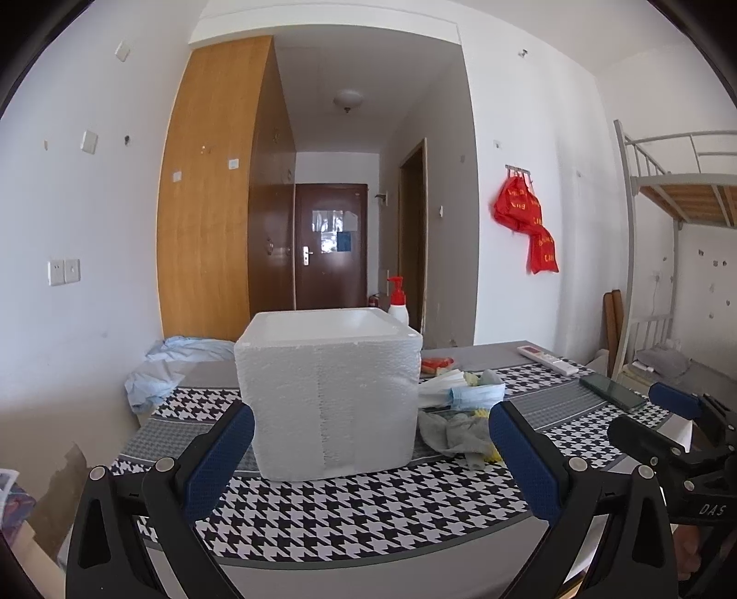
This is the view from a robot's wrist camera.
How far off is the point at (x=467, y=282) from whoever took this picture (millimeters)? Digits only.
1641
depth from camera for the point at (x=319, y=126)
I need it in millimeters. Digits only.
2730
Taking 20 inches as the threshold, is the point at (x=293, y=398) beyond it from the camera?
no
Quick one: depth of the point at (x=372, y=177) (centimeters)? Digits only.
376.1
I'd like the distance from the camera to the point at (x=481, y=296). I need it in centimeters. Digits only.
154.6
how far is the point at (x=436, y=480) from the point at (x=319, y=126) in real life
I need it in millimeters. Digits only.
3531
